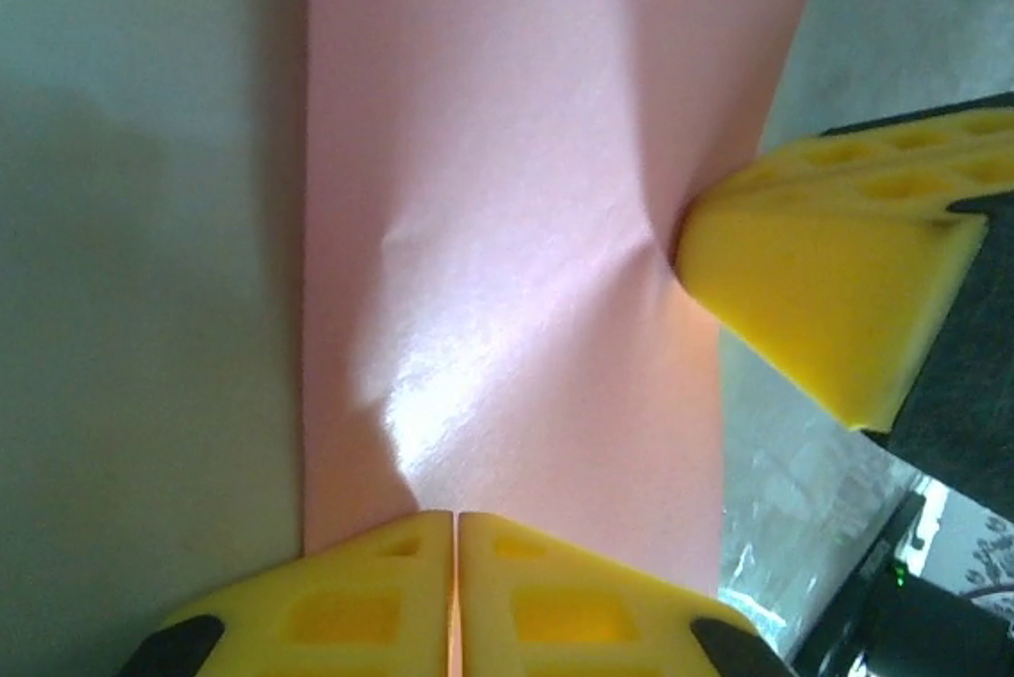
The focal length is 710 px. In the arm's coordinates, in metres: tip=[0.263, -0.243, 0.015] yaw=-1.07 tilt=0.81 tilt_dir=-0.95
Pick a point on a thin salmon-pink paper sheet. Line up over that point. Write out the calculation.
Thin salmon-pink paper sheet: pixel (550, 34)
Going straight down, the gripper lands at: (438, 535)
Offset right in the image ~ 0.017 m
Offset up in the image ~ 0.065 m
Image right, in the arm's axes = (cos(yaw), sin(yaw)) = (cos(-1.07), sin(-1.07)) = (0.480, -0.877)
Image up, in the arm's axes = (-sin(yaw), cos(yaw)) = (0.877, 0.480)
Move = offset right * image right + offset up * image up = 0.017 * (0.480, -0.877) + 0.065 * (0.877, 0.480) = (0.065, 0.016) m
New position = tip + move = (0.263, -0.243) + (0.065, 0.016) = (0.328, -0.227) m
Length of the move = sqrt(0.065**2 + 0.016**2) = 0.067 m
Lined up to begin with (within 0.02 m)? 0.067 >= 0.02, so no
